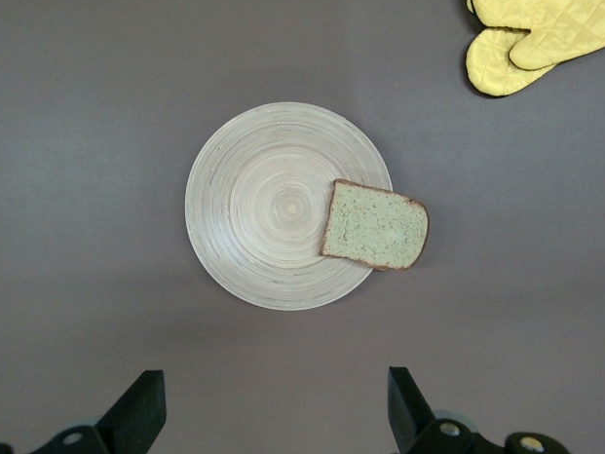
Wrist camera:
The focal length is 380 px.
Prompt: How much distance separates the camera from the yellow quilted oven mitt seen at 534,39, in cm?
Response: 53.4 cm.

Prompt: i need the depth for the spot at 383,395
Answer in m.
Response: 0.603 m.

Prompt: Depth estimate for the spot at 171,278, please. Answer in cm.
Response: 59.9 cm.

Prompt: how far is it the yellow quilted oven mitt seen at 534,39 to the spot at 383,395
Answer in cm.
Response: 57.6 cm.

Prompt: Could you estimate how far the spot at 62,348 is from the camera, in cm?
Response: 60.7 cm.

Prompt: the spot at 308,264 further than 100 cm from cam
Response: Nope.

